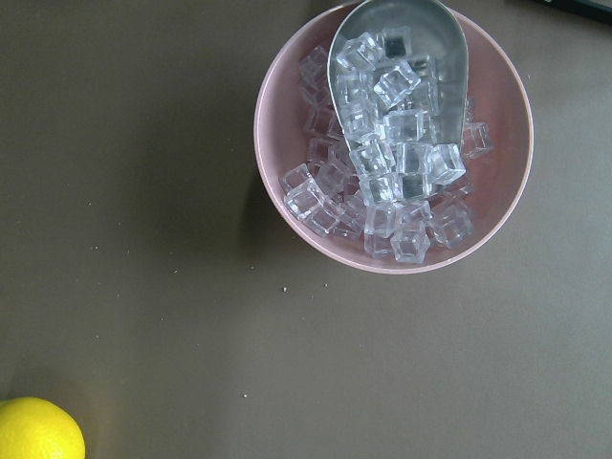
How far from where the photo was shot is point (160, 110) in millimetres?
403

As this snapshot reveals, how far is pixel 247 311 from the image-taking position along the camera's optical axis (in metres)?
0.40

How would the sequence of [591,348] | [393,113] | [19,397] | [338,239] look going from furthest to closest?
[591,348], [19,397], [338,239], [393,113]

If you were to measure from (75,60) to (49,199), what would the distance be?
129mm

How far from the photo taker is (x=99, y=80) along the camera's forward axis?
1.319 ft

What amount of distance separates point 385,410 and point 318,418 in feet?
0.20

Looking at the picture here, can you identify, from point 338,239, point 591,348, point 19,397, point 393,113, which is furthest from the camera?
point 591,348

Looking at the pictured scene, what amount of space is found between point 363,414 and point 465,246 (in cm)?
18.3

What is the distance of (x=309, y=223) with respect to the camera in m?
0.34

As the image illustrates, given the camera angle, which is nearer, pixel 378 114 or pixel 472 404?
pixel 378 114

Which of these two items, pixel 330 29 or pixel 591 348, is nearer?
pixel 330 29

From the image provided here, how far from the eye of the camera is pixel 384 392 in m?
0.40

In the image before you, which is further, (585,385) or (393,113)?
(585,385)

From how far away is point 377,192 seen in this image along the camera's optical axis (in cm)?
32.6

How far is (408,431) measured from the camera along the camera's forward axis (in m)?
0.40

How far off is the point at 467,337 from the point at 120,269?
1.040 ft

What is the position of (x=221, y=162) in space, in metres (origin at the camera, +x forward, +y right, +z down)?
(0.402, -0.078, -0.060)

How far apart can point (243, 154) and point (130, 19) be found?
0.16 metres

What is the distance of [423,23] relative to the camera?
0.32 metres

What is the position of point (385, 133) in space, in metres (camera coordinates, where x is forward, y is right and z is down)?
(0.316, 0.056, -0.068)

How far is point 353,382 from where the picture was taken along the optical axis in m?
0.40

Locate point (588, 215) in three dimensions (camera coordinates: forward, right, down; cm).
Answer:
(41.4, 26.4, -1.2)

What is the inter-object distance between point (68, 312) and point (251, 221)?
0.18 meters
